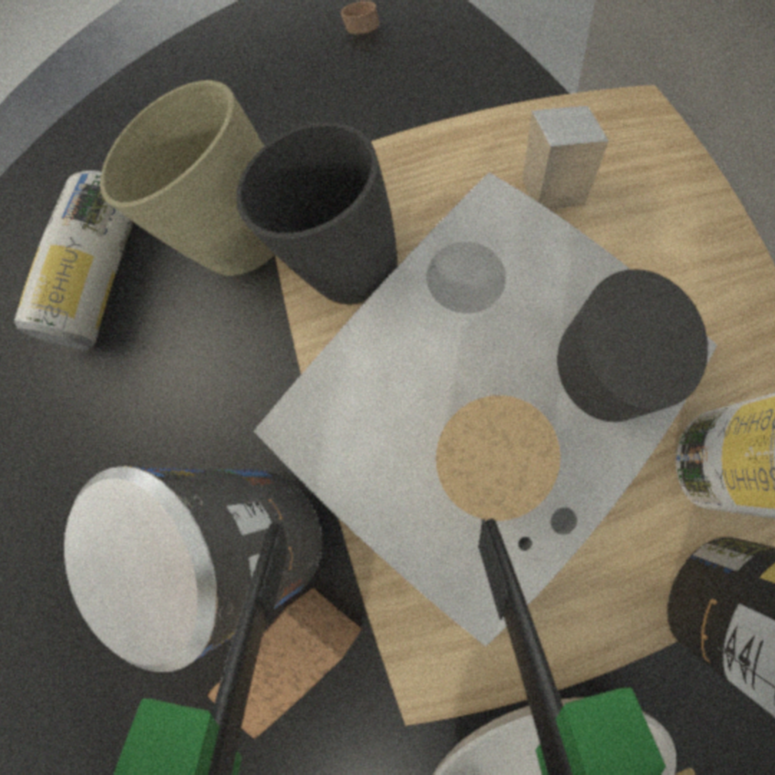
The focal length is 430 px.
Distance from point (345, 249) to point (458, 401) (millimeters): 82
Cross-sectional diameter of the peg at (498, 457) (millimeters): 47
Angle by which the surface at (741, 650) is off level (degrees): 90
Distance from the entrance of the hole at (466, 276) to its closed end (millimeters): 10
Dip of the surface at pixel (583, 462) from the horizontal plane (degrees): 0
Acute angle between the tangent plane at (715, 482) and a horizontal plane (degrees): 90
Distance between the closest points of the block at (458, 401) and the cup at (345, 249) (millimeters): 5
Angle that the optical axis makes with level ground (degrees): 75
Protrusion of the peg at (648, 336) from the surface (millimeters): 44
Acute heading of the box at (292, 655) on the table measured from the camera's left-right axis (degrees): 51
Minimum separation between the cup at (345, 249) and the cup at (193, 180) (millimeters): 14
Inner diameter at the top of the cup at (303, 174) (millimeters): 57
